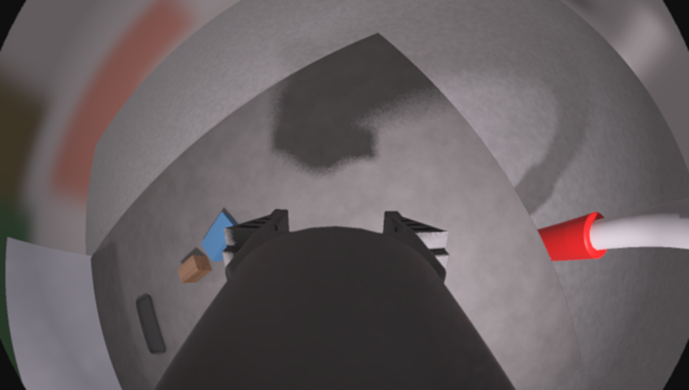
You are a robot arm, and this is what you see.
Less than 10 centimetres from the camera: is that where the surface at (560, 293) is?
no
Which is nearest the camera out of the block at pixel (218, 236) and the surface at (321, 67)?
the block at pixel (218, 236)
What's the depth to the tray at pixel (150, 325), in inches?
16.7 inches
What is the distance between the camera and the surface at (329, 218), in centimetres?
39.3 centimetres
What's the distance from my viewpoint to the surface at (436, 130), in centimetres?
39.1 centimetres
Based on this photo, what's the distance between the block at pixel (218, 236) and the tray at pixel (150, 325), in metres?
0.425 metres
